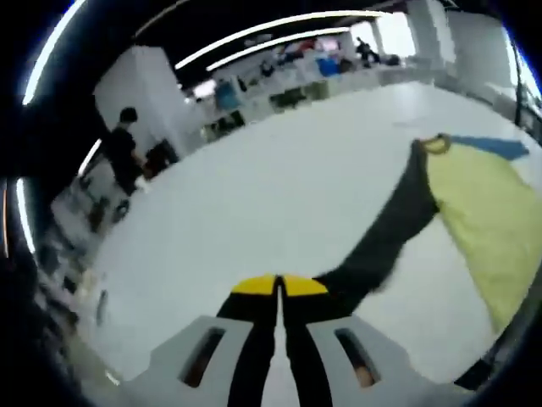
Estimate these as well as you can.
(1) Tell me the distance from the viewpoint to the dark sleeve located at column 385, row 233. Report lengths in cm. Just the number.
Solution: 22.8
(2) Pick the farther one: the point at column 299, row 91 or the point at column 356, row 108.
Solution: point at column 299, row 91
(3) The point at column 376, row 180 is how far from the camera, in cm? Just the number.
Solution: 31.7
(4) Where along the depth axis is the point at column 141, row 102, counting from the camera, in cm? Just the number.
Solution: 171.4
